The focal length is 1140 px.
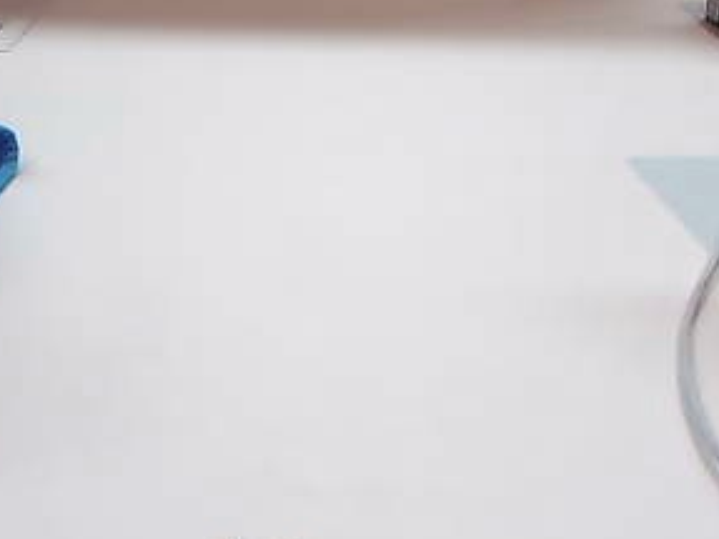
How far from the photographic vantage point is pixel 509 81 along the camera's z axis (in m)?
0.606

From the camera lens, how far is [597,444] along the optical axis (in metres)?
0.364

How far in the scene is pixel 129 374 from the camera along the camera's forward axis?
1.272ft

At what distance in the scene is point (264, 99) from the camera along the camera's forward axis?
0.578 metres

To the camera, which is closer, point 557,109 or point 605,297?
point 605,297

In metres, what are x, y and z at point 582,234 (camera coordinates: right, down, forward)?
(0.093, -0.015, 0.472)

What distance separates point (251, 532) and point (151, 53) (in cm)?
35.9

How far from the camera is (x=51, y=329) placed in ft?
1.335

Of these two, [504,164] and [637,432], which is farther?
[504,164]

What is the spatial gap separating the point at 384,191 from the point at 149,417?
171 millimetres

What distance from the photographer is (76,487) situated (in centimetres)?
34.3

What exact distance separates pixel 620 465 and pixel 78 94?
344mm

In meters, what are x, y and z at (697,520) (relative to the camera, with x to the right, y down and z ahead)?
(0.098, 0.072, 0.338)

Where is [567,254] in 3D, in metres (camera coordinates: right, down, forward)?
(0.084, -0.006, 0.458)

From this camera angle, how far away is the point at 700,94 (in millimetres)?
596

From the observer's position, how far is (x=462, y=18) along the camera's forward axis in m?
0.683

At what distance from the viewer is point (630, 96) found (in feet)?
1.949

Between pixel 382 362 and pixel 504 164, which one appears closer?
pixel 382 362

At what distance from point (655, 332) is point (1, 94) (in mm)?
345

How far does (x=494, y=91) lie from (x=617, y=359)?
229 millimetres

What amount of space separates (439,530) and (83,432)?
0.115m
